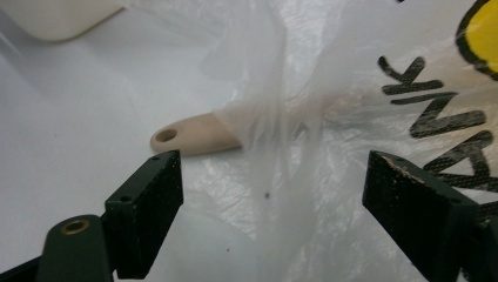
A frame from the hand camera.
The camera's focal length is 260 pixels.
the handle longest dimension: 4.6cm
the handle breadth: 2.2cm
